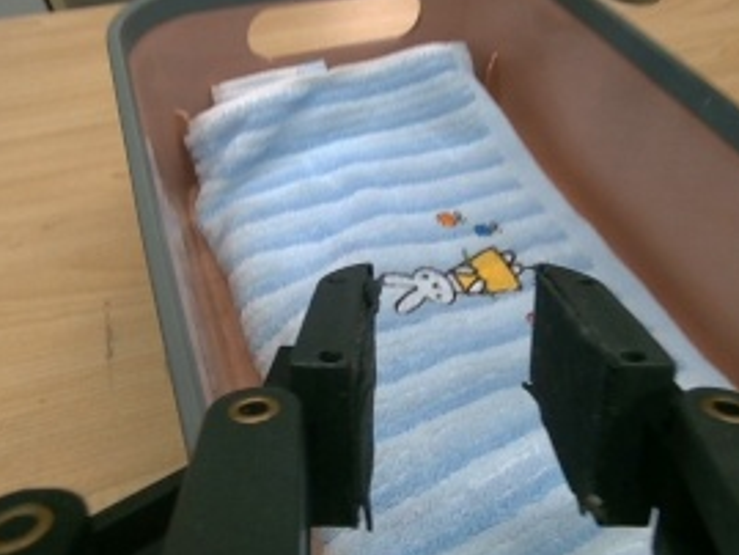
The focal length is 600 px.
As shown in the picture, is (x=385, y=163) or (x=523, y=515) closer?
(x=523, y=515)

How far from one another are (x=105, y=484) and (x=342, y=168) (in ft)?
0.514

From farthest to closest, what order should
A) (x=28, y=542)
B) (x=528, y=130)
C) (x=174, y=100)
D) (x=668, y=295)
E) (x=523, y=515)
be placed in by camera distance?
(x=528, y=130)
(x=174, y=100)
(x=668, y=295)
(x=523, y=515)
(x=28, y=542)

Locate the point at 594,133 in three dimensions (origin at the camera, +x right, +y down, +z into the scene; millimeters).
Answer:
(100, -64, 260)

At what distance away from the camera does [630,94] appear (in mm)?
236

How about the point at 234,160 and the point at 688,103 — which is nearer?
the point at 688,103

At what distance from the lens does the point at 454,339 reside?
0.213 metres

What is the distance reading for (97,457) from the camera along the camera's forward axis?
0.207 m

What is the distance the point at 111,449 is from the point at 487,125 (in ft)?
0.704

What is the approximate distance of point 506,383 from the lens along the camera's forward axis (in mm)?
200

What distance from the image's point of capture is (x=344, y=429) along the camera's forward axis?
0.253ft

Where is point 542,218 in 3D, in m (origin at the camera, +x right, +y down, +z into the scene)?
(0.077, -0.026, 0.261)

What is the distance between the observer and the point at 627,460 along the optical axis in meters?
0.075

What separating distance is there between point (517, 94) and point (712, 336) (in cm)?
15.3

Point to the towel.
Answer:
[361,185]

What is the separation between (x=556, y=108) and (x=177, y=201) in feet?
0.588

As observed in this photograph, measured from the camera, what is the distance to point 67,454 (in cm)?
20.8

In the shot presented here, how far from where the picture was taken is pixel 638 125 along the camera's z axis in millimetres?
235
